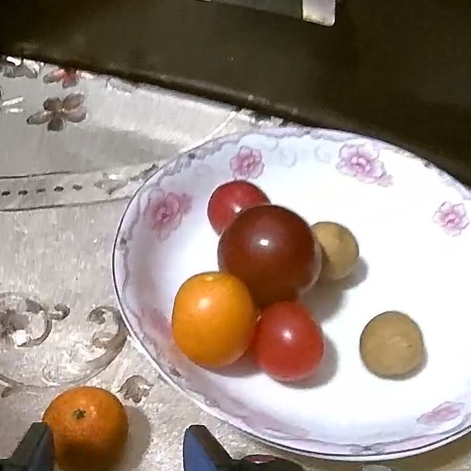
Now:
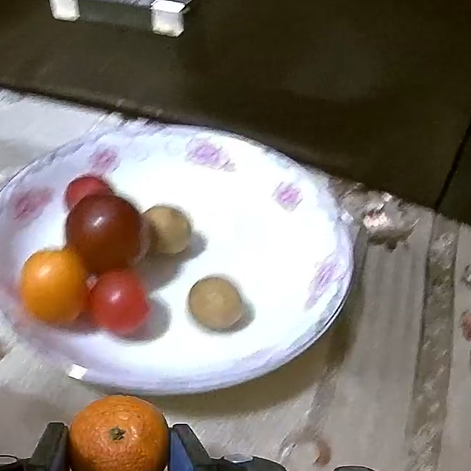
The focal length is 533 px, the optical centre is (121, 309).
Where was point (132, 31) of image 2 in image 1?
[272, 17]
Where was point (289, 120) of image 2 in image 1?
[442, 130]
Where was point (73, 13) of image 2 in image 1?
out of view
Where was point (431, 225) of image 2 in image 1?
out of view
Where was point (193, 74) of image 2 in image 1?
[335, 70]
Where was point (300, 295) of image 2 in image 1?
out of view
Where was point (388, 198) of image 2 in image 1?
out of view
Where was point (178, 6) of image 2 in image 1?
out of view
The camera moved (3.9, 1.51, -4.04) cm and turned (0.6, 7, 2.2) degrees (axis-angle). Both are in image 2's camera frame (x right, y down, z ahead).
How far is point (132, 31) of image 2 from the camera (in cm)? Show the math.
In image 1: (272, 17)
Lens distortion: too large to triangulate
Estimated depth ≈ 31.3 cm
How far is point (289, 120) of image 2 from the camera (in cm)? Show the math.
In image 1: (442, 130)
Lens distortion: too large to triangulate
Estimated depth ≈ 30.9 cm
